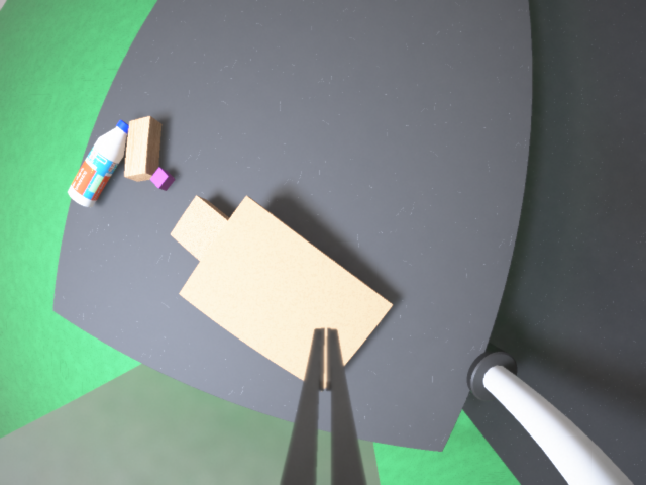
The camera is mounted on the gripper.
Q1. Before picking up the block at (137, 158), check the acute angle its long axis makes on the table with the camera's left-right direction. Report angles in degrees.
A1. 87

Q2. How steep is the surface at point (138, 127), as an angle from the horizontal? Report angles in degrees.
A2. 0

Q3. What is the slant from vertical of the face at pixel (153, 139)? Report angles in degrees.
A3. 0

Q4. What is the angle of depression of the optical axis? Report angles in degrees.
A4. 87

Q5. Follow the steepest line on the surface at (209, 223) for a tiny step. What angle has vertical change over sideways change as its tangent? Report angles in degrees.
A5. 0

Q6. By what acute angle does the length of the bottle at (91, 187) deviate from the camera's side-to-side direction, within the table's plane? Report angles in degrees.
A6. 53

